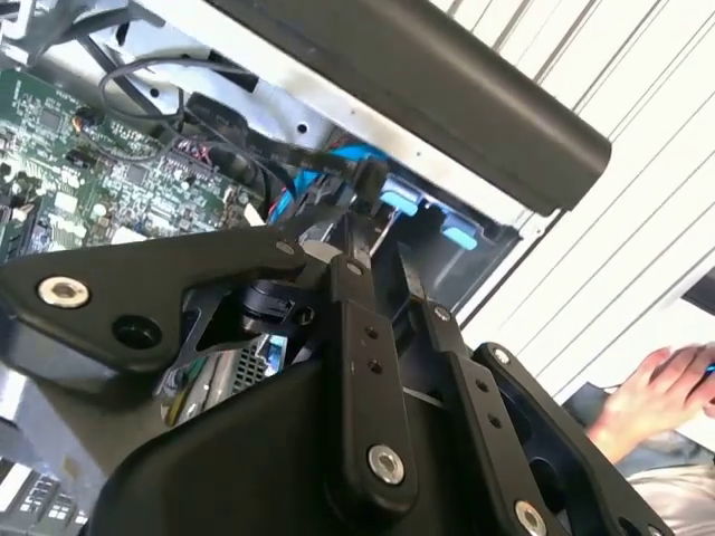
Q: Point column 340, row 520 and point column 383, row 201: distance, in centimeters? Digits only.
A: 14.4
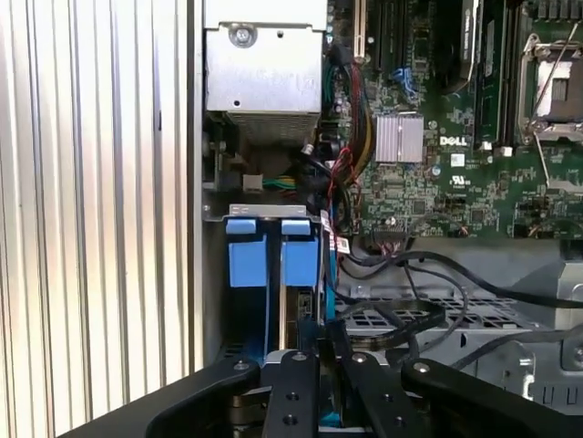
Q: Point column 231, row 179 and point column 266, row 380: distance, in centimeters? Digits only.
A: 14.2
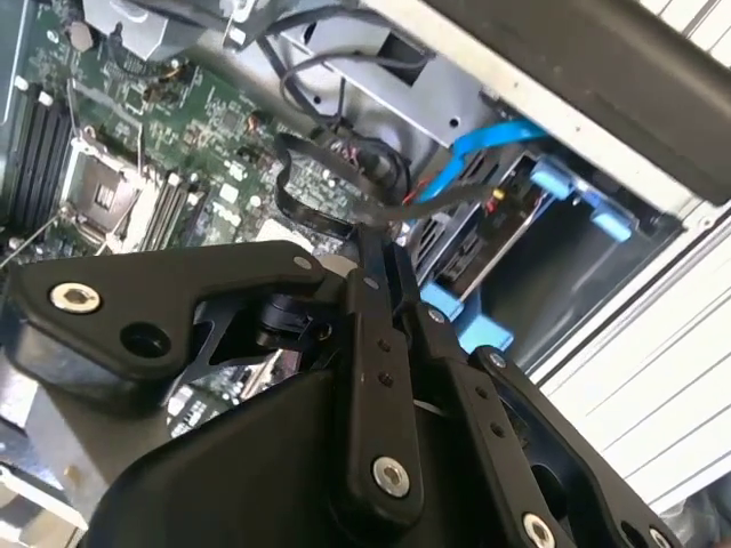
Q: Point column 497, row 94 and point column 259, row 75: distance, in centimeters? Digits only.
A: 22.8
